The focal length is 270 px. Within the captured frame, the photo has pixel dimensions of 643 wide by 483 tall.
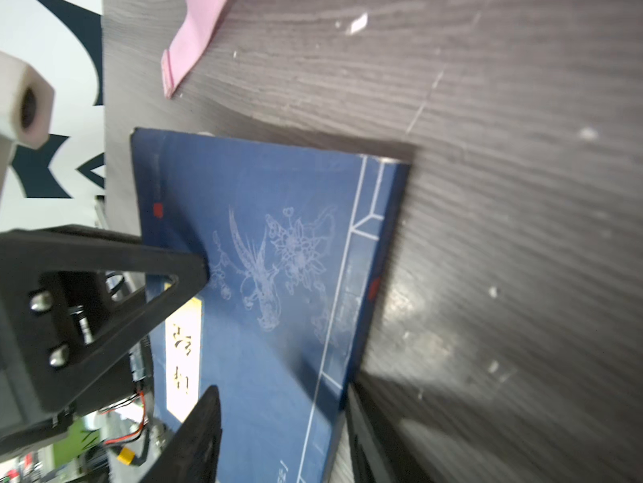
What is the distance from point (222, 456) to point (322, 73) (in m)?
0.18

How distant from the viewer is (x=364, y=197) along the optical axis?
79 millimetres

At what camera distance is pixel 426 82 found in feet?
0.25

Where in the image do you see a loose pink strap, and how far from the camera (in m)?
(191, 41), 0.148 m

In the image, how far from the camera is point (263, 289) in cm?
10.7

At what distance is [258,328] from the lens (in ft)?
0.37

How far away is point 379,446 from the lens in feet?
0.23

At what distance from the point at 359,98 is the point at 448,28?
1.04 inches

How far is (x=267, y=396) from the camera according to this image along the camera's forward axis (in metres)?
0.11

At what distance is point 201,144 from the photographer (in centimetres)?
11.2

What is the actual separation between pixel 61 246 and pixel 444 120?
133mm

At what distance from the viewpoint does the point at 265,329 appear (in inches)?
4.29

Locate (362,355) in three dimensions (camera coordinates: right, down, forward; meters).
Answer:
(0.013, 0.036, 0.094)

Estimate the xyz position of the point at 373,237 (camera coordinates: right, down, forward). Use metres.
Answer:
(0.014, -0.001, 0.080)

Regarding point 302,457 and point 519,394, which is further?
point 302,457

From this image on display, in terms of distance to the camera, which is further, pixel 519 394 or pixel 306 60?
pixel 306 60

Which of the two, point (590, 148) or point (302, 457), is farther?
point (302, 457)
